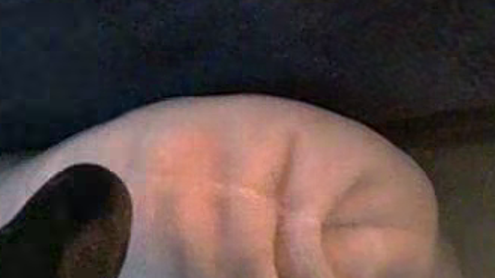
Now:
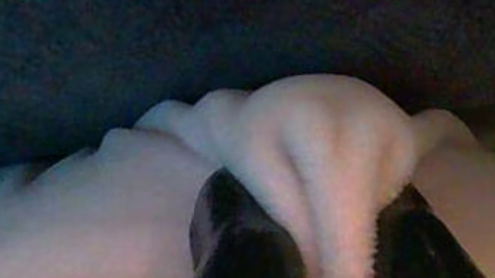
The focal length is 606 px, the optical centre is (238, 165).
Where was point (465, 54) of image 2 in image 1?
[334, 79]
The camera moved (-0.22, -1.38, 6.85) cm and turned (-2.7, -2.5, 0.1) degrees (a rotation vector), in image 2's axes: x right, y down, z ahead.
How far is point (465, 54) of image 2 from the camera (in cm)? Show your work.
In image 1: (334, 79)
Lens distortion: small
Without the rotation = (334, 79) rotated by (2.7, 2.5, -0.1) degrees = (362, 49)
Disparity in x = 362 − 465 = -103 px
Pixels from centre = 362 − 238 = 124 px
Depth = (focal length × move right − pixels from centre × move ahead) ÷ disparity = (606 × (-0.22) − 124 × 6.85) ÷ (-103) = (-133.32 − 849.4) ÷ (-103) = -982.72 ÷ (-103) = 9.5 cm
